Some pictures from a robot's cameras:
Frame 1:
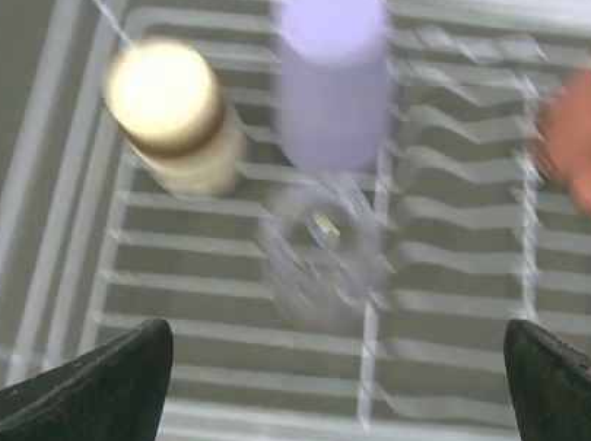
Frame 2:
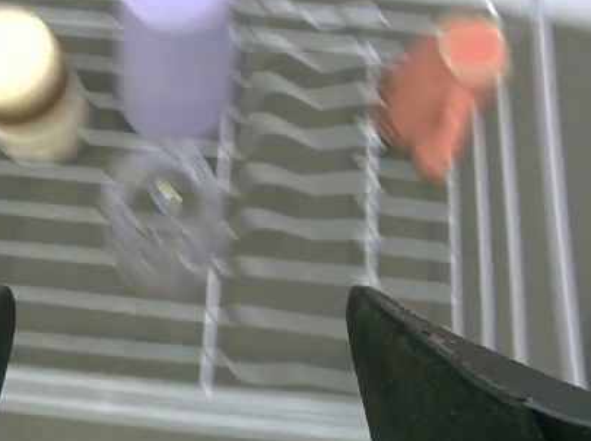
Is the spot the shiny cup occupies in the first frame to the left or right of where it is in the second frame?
right

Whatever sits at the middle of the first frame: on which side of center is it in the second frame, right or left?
left

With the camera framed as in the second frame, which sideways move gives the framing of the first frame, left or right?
left

